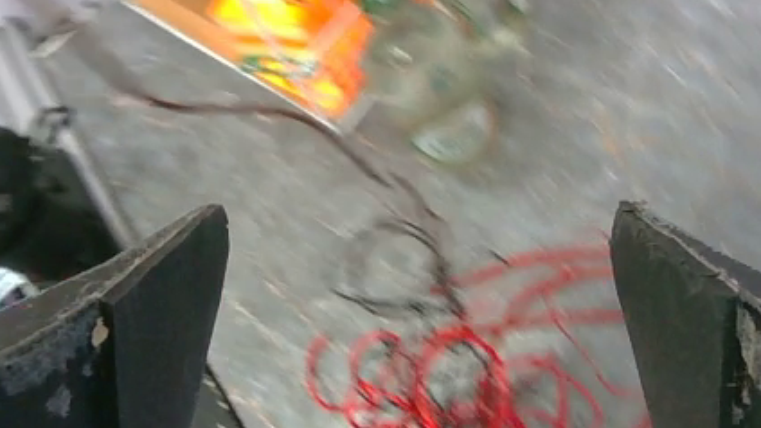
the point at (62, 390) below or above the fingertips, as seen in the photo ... below
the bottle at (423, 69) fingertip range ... 9.7 in
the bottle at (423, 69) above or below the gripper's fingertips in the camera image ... above
